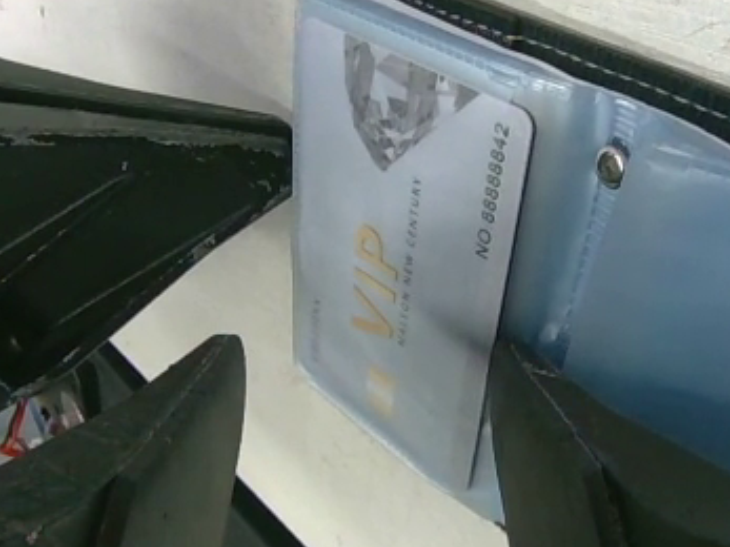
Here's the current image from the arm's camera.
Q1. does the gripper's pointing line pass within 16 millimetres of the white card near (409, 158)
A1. nope

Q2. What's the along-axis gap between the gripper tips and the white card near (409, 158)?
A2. Estimated 2.4 centimetres.

